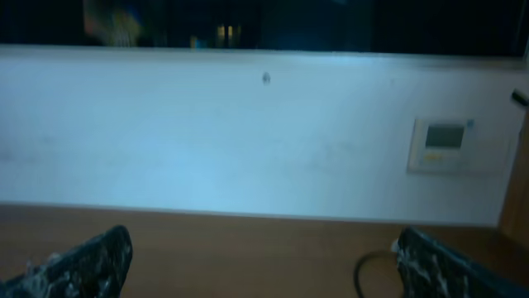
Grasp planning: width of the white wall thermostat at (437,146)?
0.142 m
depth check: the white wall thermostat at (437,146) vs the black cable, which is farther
the white wall thermostat
